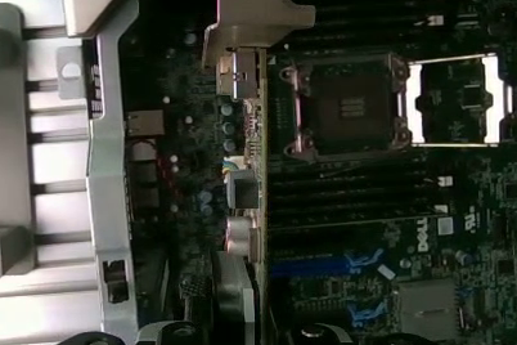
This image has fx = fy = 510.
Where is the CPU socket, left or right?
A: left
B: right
B: right
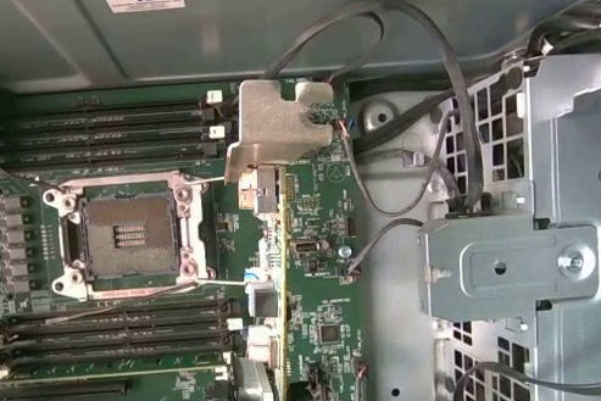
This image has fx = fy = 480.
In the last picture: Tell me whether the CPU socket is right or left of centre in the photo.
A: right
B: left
B: left
